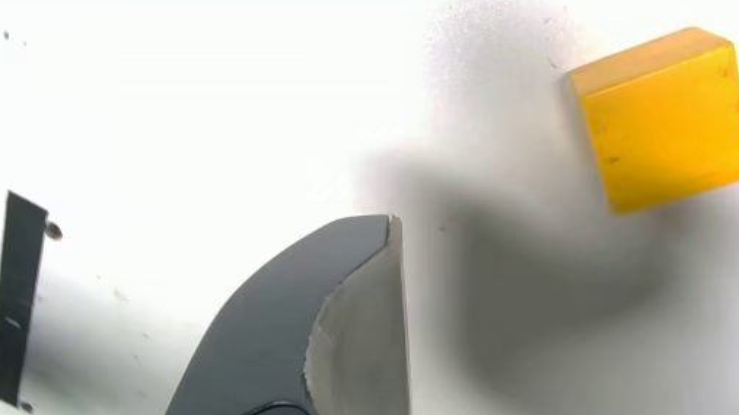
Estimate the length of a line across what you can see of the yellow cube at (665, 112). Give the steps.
Actual size ≈ 5.1 cm
Opposite edges: (642, 44), (693, 194)
Apparent size = √((693 − 642)² + (194 − 44)²) = 158 px
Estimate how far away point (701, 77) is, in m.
0.154
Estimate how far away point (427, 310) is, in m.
0.255
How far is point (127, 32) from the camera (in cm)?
21.4
